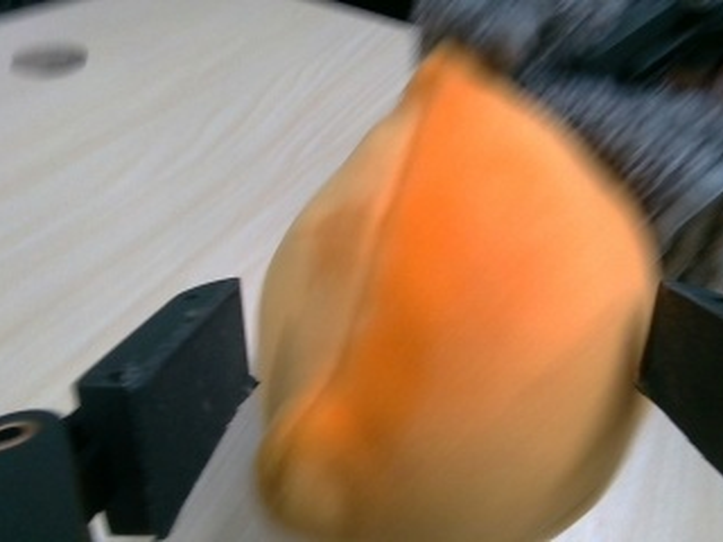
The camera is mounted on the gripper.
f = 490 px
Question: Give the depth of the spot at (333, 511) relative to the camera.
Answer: 83 millimetres

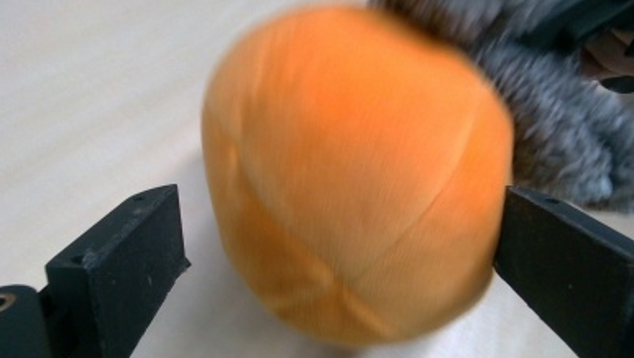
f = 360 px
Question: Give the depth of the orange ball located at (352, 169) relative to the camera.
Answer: 91 millimetres

